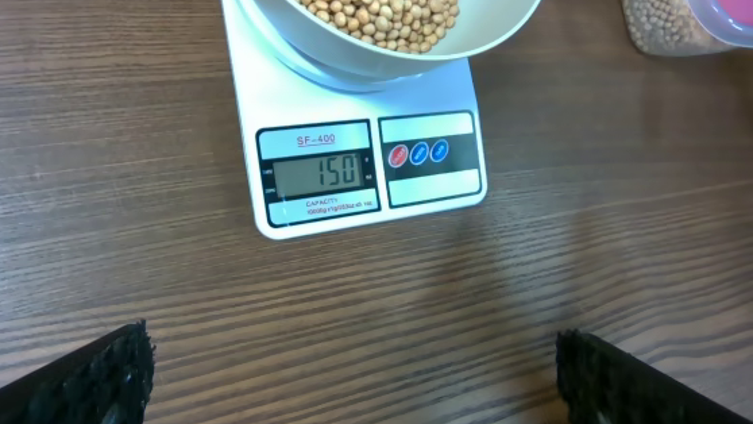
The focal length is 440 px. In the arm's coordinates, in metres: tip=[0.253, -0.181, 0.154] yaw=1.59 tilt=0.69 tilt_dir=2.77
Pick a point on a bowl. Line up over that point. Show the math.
Bowl: pixel (499, 6)
Spot straight below the gripper: (275, 301)
Offset right in the picture ≈ 0.100 m
Offset up in the picture ≈ 0.157 m
Picture right, in the arm's axes = (cos(yaw), sin(yaw)) = (cos(1.59), sin(1.59)) = (-0.019, 1.000)
Picture up, in the arm's axes = (-sin(yaw), cos(yaw)) = (-1.000, -0.019)
Move = offset right × picture right + offset up × picture up = 0.100 × (-0.019, 1.000) + 0.157 × (-1.000, -0.019) = (-0.159, 0.097) m
New position = tip + move = (0.253, -0.181) + (-0.159, 0.097) = (0.094, -0.084) m
Length of the move = √((-0.159)² + 0.097²) = 0.186 m
Lined up before moving (within 0.02 m)? 0.186 ≥ 0.02, so no
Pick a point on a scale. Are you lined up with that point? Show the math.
Scale: pixel (365, 174)
Spot straight below the gripper: (275, 301)
Offset right in the picture ≈ 0.046 m
Offset up in the picture ≈ 0.074 m
Picture right, in the arm's axes = (cos(yaw), sin(yaw)) = (cos(1.59), sin(1.59)) = (-0.019, 1.000)
Picture up, in the arm's axes = (-sin(yaw), cos(yaw)) = (-1.000, -0.019)
Move = offset right × picture right + offset up × picture up = 0.046 × (-0.019, 1.000) + 0.074 × (-1.000, -0.019) = (-0.075, 0.045) m
New position = tip + move = (0.253, -0.181) + (-0.075, 0.045) = (0.178, -0.136) m
Length of the move = √((-0.075)² + 0.045²) = 0.087 m
Lined up (within 0.02 m)? 0.087 ≥ 0.02, so no
